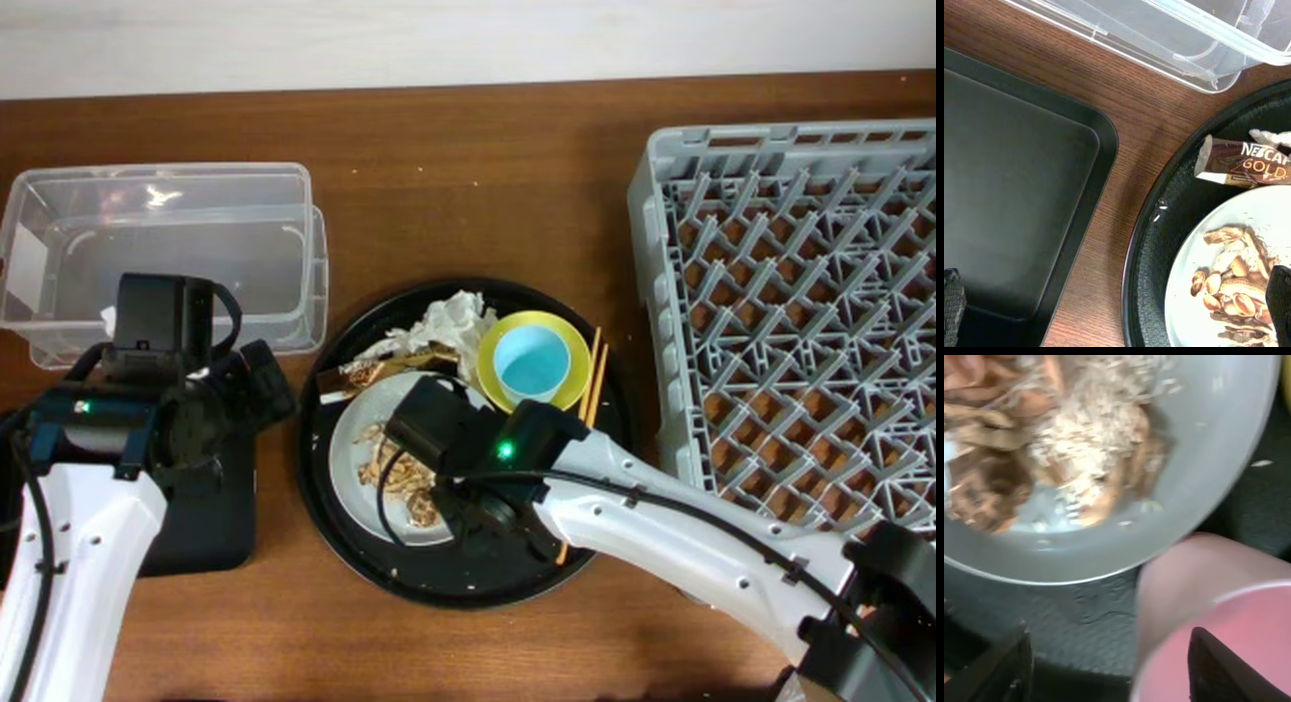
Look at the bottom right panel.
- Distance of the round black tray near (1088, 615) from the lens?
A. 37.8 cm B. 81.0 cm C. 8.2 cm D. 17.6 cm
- D.
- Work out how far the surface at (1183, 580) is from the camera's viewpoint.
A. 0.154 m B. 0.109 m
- B.
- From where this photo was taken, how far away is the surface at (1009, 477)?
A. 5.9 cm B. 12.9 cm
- B.
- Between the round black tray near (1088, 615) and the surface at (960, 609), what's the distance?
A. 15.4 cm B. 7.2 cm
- B.
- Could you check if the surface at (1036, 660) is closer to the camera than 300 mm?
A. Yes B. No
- A.
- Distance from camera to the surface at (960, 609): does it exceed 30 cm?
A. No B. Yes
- A.
